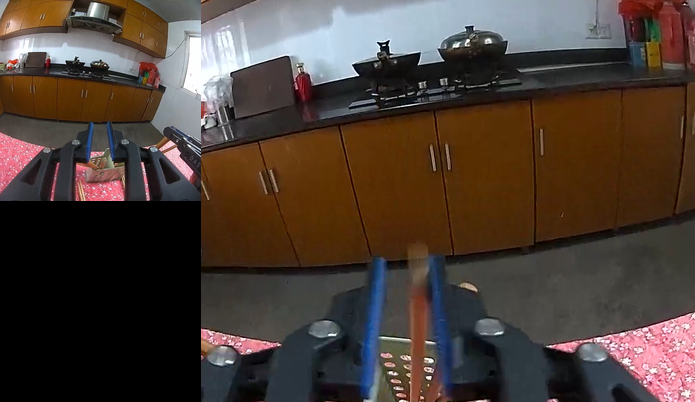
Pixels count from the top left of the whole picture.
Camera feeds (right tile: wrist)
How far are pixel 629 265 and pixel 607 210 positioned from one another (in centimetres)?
27.6

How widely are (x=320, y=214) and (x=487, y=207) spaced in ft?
2.398

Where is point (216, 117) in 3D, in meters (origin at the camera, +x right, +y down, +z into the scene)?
(-1.394, -0.493, 1.643)

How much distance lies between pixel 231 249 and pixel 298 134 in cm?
80.5

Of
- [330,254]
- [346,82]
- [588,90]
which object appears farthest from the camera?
[346,82]

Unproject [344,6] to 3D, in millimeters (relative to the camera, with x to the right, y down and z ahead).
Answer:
(-525, -1033, 1512)

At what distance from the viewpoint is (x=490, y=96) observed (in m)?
1.214

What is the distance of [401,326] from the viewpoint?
123.0cm

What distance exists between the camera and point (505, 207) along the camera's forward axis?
1426 millimetres

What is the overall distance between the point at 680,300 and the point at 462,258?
1.031 m

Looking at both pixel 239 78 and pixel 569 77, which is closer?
pixel 569 77

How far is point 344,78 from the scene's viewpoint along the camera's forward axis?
5.516 ft

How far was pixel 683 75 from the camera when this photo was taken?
119.5cm

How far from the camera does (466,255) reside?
1.604 meters

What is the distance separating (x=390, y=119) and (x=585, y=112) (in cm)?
77.8

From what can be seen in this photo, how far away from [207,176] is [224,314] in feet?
2.223

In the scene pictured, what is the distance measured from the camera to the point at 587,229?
1.500 metres

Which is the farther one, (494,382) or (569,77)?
(569,77)

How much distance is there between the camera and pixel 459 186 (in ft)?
4.504

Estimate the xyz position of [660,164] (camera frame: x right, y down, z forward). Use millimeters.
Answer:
(1005, -152, 1350)

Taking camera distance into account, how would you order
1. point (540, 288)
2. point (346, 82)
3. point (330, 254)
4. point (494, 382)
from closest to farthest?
point (494, 382) → point (540, 288) → point (330, 254) → point (346, 82)

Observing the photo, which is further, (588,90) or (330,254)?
(330,254)

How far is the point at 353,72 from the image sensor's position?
1672 mm
